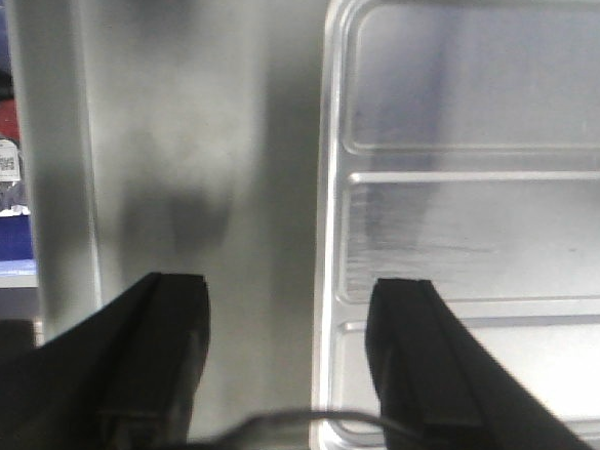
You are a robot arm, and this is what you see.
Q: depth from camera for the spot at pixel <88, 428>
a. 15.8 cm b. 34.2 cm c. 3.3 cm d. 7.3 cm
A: d
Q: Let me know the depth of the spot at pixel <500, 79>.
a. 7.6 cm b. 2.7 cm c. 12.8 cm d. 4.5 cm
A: c
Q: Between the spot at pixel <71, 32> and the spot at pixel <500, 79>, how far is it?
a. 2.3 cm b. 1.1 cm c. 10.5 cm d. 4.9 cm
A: c
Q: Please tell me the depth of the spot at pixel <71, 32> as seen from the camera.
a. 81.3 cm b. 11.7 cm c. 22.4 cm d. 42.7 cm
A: b
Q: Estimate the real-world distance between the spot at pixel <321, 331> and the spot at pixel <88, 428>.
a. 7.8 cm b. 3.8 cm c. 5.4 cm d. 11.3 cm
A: a
